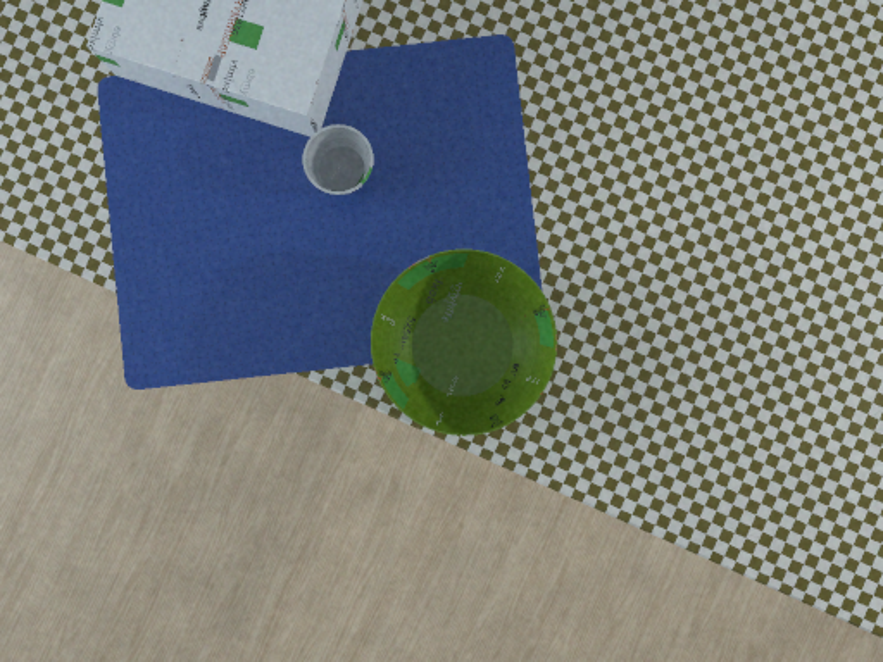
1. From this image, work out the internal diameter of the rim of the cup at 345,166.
about 5.2 cm
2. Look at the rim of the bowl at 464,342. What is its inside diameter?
about 14.4 cm
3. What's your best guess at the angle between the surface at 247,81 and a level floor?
about 0 deg
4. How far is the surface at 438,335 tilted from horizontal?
about 0 deg
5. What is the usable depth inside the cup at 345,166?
about 4.1 cm
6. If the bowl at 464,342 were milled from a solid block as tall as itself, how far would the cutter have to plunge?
about 5.5 cm
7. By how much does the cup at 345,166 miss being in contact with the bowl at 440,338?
about 7.9 cm
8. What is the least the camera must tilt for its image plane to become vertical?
about 87 deg
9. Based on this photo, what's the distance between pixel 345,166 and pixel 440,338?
about 16.6 cm
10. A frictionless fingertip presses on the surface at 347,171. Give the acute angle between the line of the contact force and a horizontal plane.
about 90 deg
